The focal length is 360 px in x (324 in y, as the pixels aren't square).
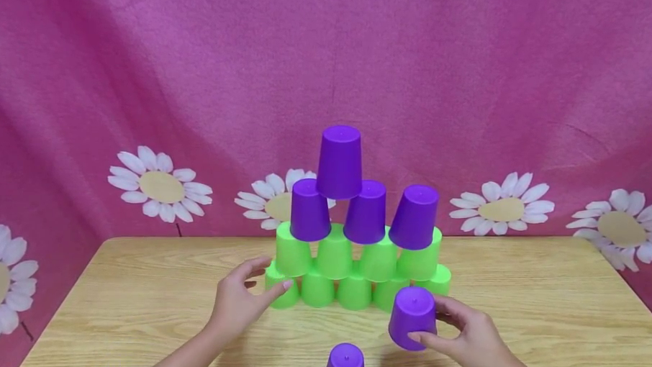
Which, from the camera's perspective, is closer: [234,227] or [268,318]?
[268,318]

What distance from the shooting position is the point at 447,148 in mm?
587

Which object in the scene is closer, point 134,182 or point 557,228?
point 134,182

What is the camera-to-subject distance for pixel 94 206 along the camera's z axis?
0.659 m

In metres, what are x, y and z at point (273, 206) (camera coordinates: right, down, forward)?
(-0.095, 0.046, 0.650)

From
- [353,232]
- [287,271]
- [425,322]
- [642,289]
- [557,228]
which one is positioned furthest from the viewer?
[557,228]

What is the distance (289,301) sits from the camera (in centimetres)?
59.6

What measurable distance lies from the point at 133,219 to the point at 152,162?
17.1 cm

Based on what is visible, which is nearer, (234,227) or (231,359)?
(231,359)

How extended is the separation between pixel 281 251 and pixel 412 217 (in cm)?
20.0

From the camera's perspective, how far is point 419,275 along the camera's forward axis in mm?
545

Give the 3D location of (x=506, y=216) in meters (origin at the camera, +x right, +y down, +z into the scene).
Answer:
(0.337, 0.068, 0.686)

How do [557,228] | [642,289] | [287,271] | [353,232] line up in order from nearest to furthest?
[353,232], [287,271], [642,289], [557,228]

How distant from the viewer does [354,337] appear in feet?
1.793

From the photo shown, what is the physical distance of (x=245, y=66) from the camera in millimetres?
497

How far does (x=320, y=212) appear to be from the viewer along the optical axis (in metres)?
0.476

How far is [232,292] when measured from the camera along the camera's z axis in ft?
1.352

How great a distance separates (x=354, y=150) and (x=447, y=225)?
1.283ft

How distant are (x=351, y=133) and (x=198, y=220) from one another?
1.377 feet

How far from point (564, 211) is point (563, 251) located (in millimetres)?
93

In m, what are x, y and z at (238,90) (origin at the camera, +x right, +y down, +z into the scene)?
(-0.122, -0.143, 0.511)

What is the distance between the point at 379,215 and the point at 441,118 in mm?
194

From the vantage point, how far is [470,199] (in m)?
0.660
